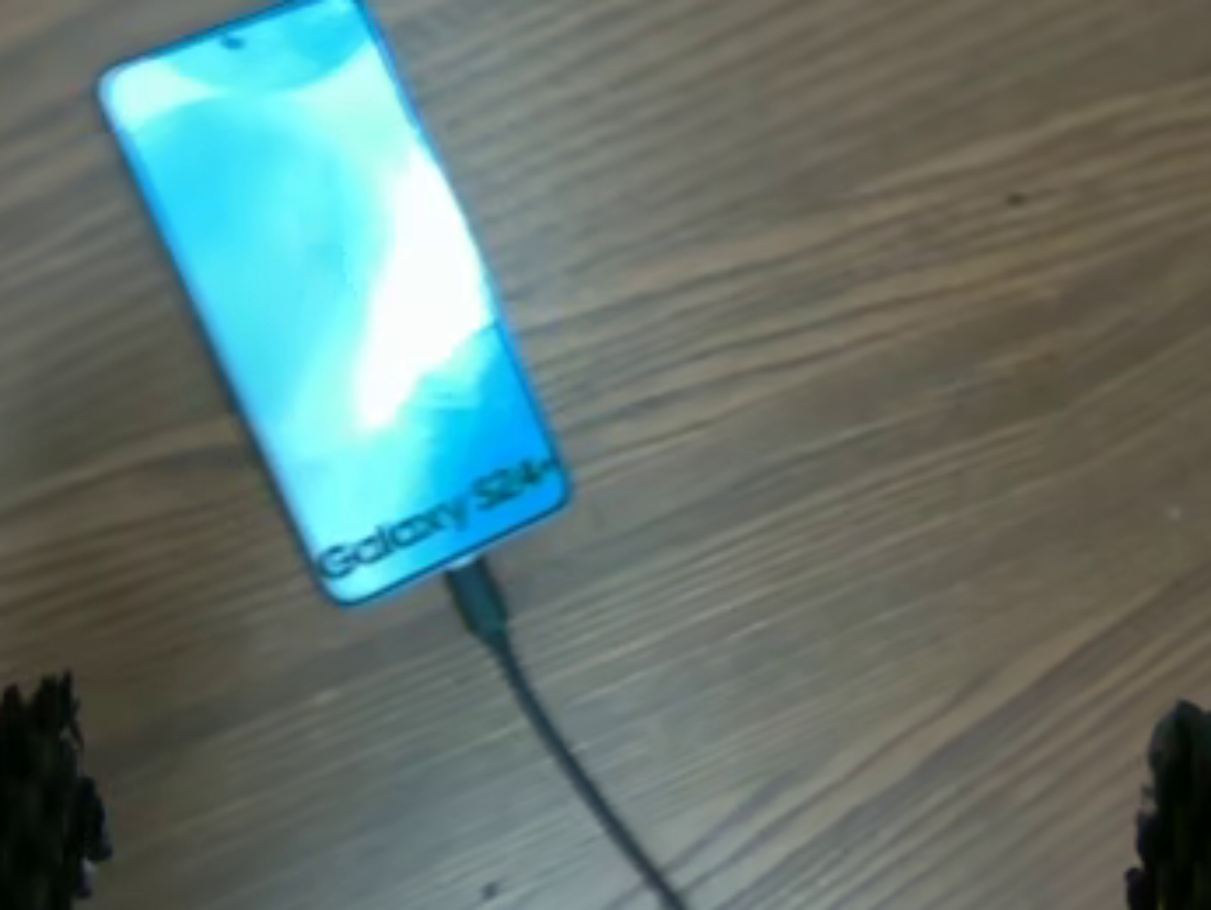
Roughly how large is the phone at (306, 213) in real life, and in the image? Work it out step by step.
True span ≈ 15.7 cm
Edges: (221, 26), (464, 558)
Span in pixels = √((464 − 221)² + (558 − 26)²) = 585 px
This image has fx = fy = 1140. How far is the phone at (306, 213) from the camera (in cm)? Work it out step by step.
Depth = focal length × true span ÷ span in pixels = 1140 × 15.7 ÷ 585 = 30.6 cm
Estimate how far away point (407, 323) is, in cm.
31.4
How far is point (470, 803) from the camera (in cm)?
32.9
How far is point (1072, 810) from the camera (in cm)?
38.2
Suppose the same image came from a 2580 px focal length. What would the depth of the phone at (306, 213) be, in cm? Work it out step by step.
Depth = focal length × true span ÷ span in pixels = 2580 × 15.7 ÷ 585 = 69.2 cm
